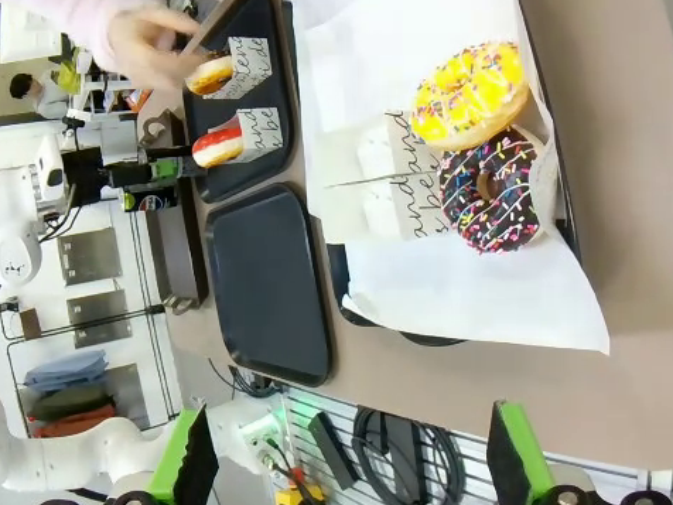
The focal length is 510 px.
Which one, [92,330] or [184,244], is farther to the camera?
[92,330]

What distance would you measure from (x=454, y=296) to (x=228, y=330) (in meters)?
0.526

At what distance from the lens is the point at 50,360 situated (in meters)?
3.781

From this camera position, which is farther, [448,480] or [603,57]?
[448,480]

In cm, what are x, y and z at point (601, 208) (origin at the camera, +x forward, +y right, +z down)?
(31.0, 17.6, -3.0)

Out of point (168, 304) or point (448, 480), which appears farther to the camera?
point (168, 304)

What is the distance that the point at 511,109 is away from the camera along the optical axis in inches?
11.29

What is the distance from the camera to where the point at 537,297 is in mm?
324

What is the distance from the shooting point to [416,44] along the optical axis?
0.389 m

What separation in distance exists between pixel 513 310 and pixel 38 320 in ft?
14.001

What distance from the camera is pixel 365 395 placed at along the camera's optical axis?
1.848ft

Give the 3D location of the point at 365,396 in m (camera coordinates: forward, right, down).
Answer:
(0.564, 0.033, 0.163)

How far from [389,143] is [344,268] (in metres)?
0.183

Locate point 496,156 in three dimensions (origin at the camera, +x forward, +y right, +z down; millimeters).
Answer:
(313, 102, -62)

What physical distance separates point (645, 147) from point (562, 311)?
118 millimetres

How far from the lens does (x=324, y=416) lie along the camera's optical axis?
835 millimetres

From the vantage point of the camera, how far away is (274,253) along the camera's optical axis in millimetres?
656

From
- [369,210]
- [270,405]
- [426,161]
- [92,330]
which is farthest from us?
[92,330]

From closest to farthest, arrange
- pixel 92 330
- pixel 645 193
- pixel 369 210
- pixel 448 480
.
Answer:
1. pixel 645 193
2. pixel 369 210
3. pixel 448 480
4. pixel 92 330

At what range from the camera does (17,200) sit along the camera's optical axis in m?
0.640

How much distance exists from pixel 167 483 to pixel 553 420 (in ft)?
1.134

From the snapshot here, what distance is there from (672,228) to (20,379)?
452.8 centimetres

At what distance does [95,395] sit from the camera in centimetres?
398.6
